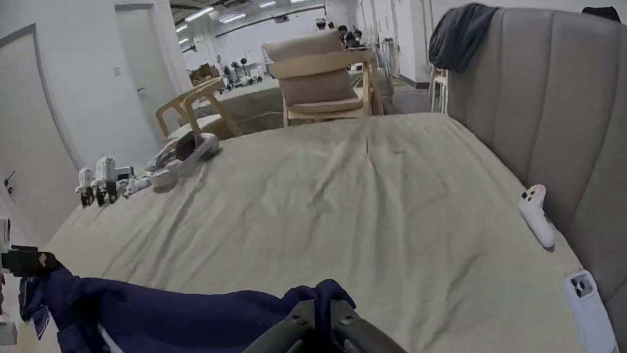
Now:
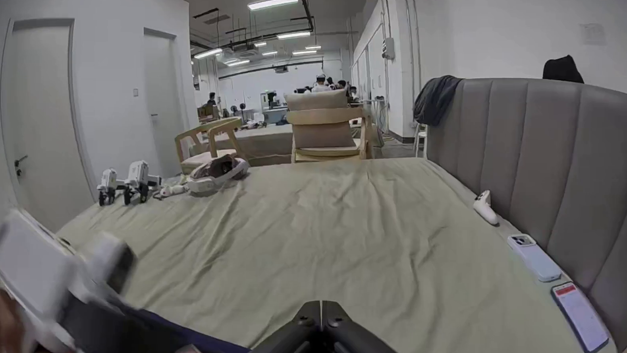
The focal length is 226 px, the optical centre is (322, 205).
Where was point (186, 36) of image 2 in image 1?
[165, 3]
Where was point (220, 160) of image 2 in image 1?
[183, 140]
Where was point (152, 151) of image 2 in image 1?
[144, 127]
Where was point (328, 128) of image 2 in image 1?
[323, 78]
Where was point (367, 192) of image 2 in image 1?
[363, 177]
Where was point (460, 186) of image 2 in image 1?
[498, 165]
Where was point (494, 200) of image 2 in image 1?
[550, 200]
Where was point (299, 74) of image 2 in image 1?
[301, 22]
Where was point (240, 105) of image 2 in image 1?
[241, 61]
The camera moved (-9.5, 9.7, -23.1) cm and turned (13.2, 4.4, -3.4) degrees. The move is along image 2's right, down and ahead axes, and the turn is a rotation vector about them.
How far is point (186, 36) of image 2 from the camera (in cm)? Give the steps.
Match in image 1: (165, 3)
Lens distortion: too large to triangulate
Depth by eye: about 272.1 cm
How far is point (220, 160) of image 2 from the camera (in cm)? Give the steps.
Match in image 1: (183, 140)
Lens distortion: too large to triangulate
Depth by eye: about 93.0 cm
